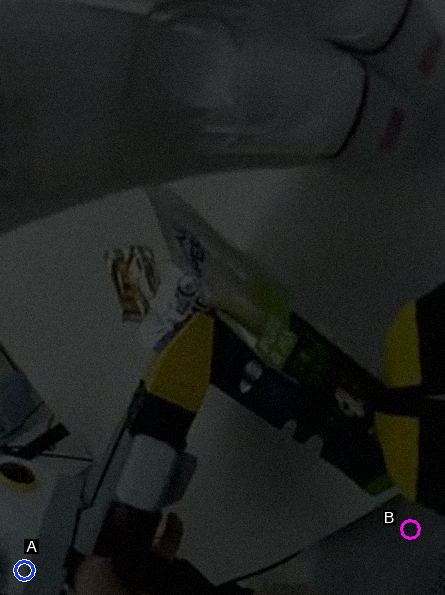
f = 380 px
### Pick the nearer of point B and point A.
point A

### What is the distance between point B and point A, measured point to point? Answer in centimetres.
23.8 centimeters

